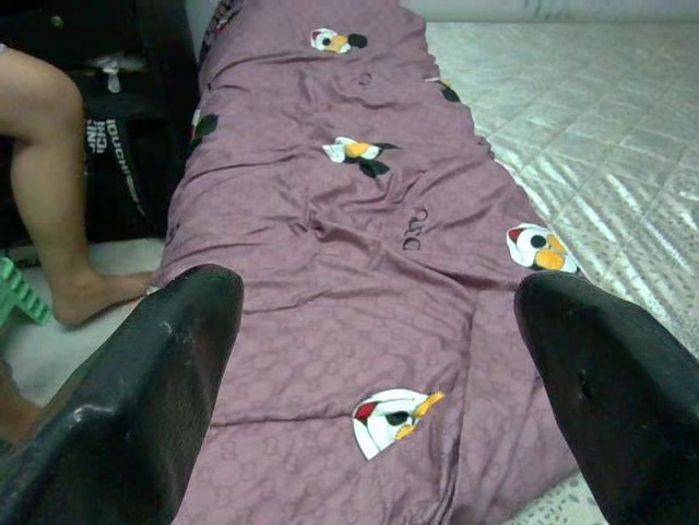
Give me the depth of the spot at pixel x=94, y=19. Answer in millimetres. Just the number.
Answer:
890
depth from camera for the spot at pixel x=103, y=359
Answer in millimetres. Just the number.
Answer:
61
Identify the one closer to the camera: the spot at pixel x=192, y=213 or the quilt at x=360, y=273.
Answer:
quilt at x=360, y=273
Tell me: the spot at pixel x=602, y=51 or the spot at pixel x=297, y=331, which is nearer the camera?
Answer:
spot at pixel x=297, y=331
